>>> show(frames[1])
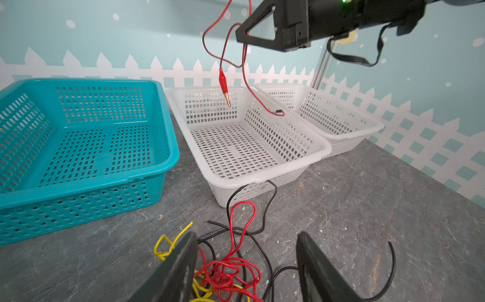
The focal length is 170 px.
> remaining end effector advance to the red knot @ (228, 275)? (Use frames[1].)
4.6cm
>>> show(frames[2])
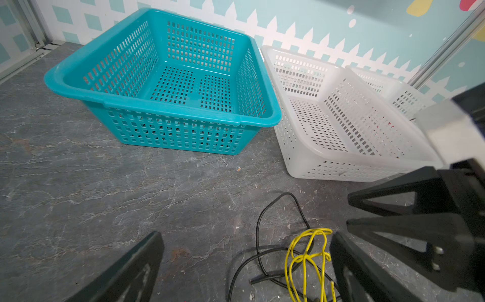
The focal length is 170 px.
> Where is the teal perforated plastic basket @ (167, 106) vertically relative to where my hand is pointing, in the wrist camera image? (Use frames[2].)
4.1cm up
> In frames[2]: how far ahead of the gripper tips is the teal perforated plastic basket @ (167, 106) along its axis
12.2cm
